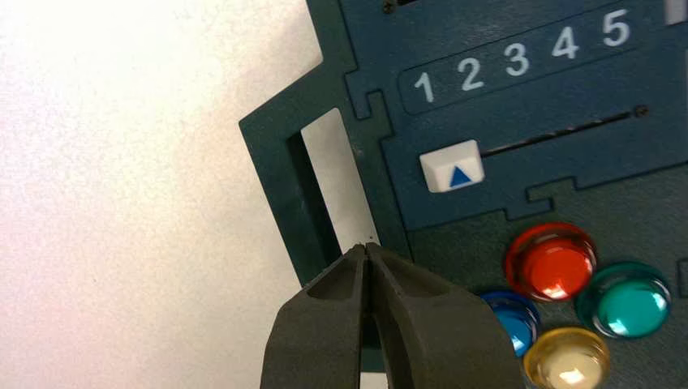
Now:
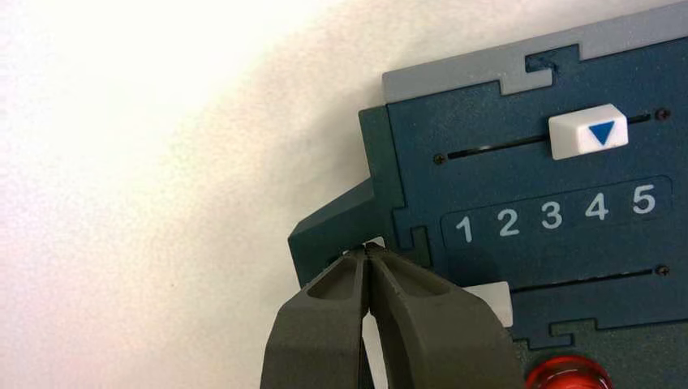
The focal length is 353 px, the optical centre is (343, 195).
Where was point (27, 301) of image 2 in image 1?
out of view
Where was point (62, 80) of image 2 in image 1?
out of view
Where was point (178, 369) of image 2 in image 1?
[121, 360]
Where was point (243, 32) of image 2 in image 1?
[96, 25]
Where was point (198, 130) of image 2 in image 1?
[79, 128]
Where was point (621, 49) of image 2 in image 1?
out of view
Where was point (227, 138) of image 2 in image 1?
[108, 131]
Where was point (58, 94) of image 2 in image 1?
out of view
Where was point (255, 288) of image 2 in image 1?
[170, 272]
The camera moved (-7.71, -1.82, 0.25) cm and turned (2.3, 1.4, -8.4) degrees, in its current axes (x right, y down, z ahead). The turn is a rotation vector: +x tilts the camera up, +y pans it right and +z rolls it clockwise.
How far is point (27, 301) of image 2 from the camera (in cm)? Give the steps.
In image 1: out of view, so can't triangulate
Depth ~ 26.7 cm
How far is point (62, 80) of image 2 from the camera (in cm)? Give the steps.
In image 1: out of view, so can't triangulate
Depth ~ 22.2 cm
